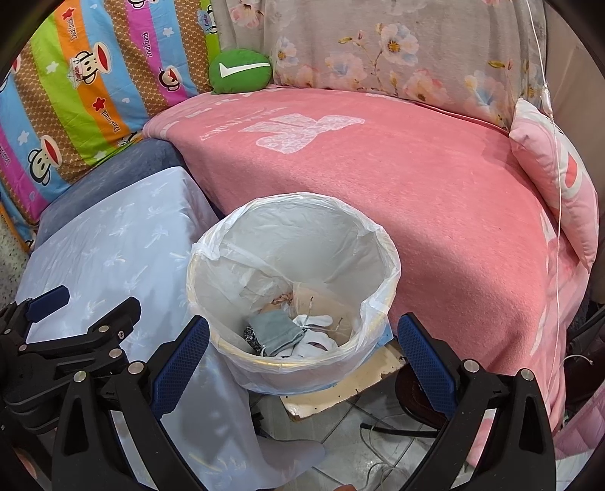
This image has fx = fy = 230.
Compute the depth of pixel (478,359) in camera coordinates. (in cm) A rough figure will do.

Its depth is about 24 cm.

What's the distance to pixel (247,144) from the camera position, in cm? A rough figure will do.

Depth: 43 cm.

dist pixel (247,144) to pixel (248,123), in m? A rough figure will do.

My estimate is 0.16 m.

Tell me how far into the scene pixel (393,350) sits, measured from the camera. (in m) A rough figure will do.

Its depth is about 0.41 m.

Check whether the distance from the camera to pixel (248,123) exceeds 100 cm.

no

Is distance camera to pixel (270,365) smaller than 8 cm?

no

